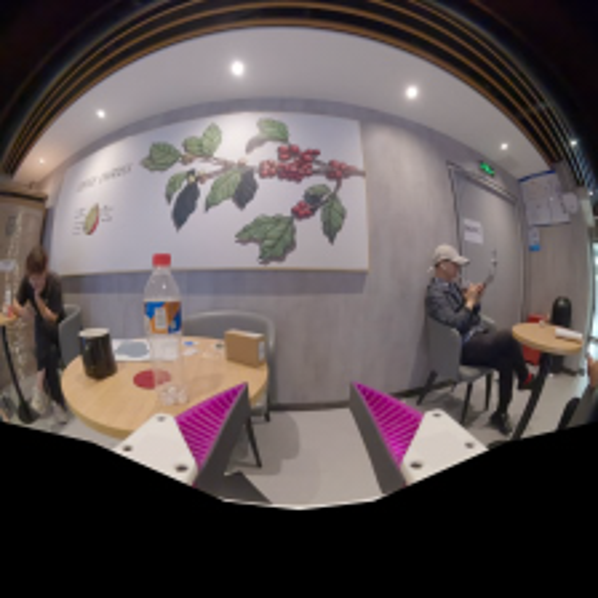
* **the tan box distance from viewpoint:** 533 mm.
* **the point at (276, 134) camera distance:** 1334 mm.
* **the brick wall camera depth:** Not in this picture.
